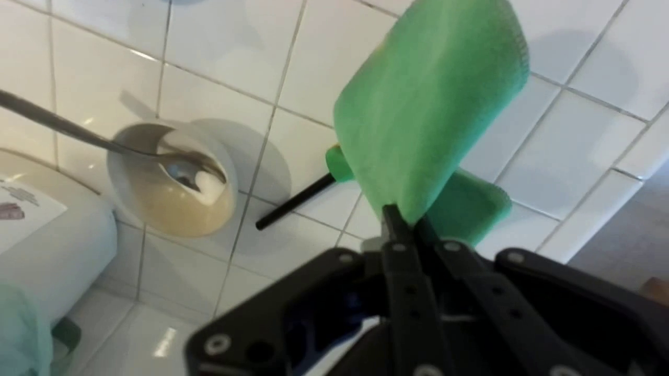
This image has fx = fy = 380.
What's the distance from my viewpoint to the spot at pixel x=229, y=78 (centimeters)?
roughly 35.9 centimeters
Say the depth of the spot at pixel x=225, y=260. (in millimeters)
roughly 483 millimeters
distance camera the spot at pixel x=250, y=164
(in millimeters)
roughly 404 millimeters
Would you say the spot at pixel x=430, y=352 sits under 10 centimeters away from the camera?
yes
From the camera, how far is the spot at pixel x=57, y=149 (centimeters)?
roughly 43.3 centimeters
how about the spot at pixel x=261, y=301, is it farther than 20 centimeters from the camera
no
